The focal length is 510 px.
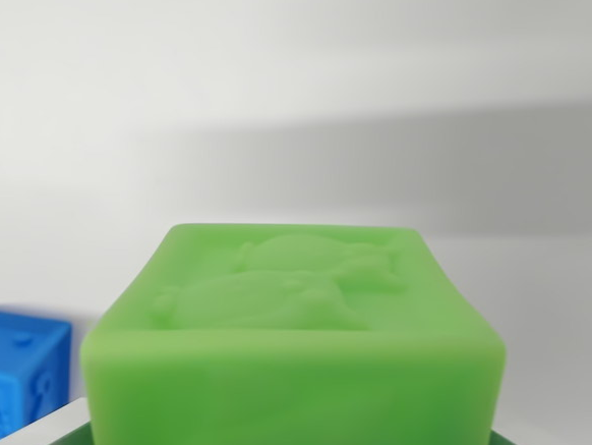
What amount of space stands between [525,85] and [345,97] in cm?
7.9

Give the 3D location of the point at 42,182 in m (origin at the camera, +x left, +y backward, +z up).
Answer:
(0.120, -0.247, 0.019)

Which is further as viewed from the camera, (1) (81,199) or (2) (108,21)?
(1) (81,199)

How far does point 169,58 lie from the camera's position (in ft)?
0.76

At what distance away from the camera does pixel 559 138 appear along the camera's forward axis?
0.771 feet

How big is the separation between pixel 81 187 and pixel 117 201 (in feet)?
0.06

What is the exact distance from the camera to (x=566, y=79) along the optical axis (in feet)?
0.75

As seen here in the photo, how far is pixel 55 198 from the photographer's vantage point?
0.816 ft

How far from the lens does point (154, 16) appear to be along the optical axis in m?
0.23

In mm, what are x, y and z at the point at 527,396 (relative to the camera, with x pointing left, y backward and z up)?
(-121, -269, -91)

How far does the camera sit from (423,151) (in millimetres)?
238

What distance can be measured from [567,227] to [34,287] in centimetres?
26.3

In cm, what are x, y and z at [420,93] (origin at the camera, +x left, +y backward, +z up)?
(-5.6, -23.2, 5.8)

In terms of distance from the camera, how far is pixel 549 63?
0.23 meters

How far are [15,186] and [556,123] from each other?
9.93 inches

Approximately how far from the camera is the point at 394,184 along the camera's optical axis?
0.796 feet

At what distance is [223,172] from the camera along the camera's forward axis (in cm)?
24.4

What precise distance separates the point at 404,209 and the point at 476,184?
0.114 feet

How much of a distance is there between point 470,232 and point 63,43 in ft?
0.67

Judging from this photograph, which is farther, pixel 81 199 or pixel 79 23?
pixel 81 199
